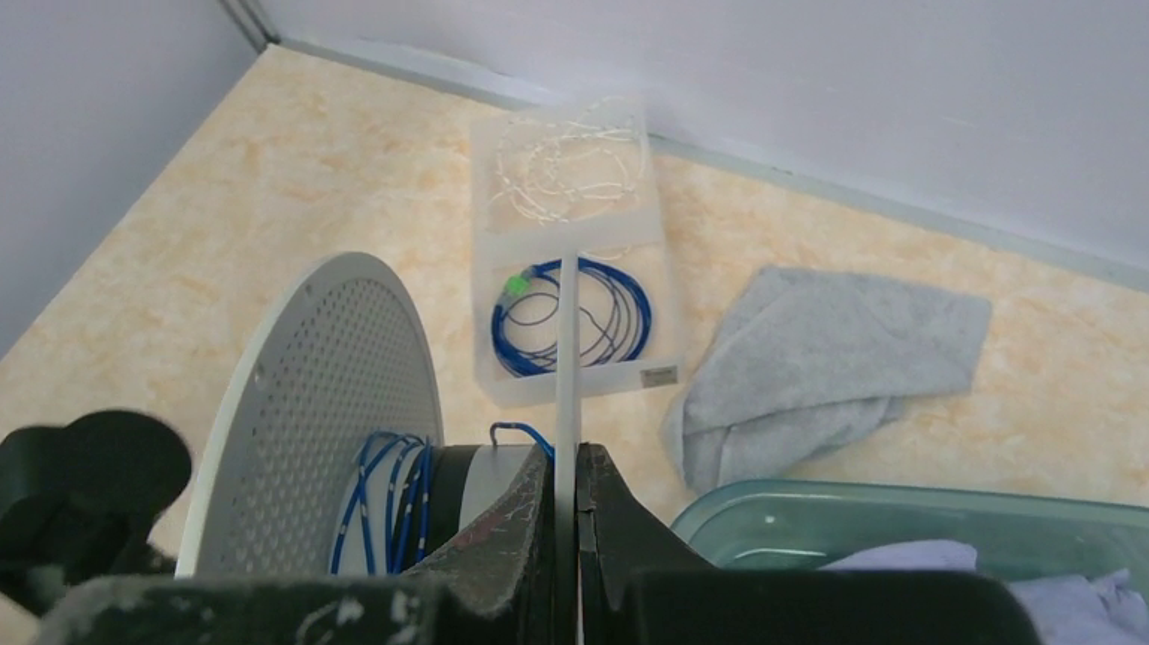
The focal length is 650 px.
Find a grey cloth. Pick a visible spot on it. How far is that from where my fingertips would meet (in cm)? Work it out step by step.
Where the fingertips would meet: at (574, 452), depth ≈ 14.9 cm
Grey cloth: at (835, 344), depth ≈ 51.0 cm
Forward = object depth − fingertip depth = 51.0 − 14.9 = 36.1 cm
Right of the fingertips ≈ 19.7 cm
Down from the fingertips ≈ -3.5 cm
Total distance = √(forward² + right² + down²) = √(36.1² + 19.7² + (-3.5)²) = 41.3 cm
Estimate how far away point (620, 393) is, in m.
0.562
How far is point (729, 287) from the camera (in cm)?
58.6
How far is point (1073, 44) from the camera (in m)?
0.428
